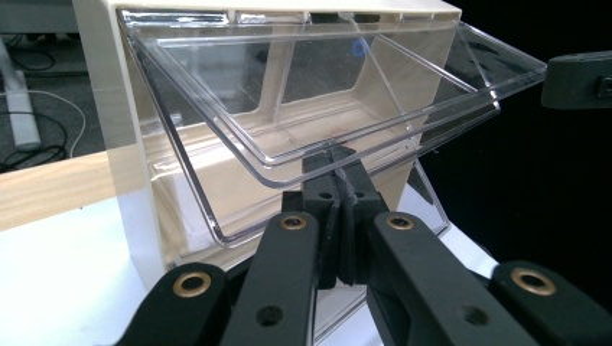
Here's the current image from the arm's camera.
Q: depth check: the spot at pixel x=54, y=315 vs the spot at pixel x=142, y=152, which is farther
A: spot at pixel x=54, y=315
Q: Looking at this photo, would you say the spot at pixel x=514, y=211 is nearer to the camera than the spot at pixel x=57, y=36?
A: Yes
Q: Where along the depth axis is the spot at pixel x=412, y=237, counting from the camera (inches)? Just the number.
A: 2.7
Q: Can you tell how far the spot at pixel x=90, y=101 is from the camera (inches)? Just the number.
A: 54.0
